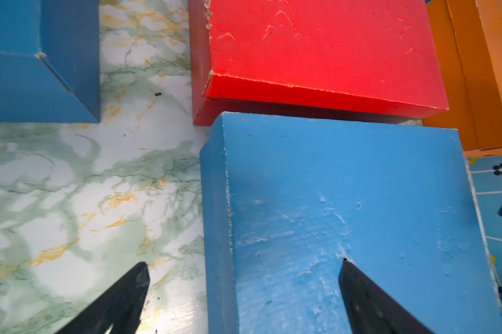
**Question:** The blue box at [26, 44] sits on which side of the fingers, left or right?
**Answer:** I'd say left.

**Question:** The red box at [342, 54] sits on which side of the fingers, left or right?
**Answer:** I'd say right.

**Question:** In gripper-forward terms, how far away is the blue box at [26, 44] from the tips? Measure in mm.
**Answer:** Something like 56 mm.

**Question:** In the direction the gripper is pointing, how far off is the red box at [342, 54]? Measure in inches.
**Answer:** Roughly 6.4 in.

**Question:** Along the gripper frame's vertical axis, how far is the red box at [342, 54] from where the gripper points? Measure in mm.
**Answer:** The up/down move of the end effector in its own frame that lines it up with the red box at [342, 54] is 90 mm up.

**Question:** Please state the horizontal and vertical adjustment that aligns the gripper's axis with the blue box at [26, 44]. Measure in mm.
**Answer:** The gripper should go 114 mm left and 94 mm up.

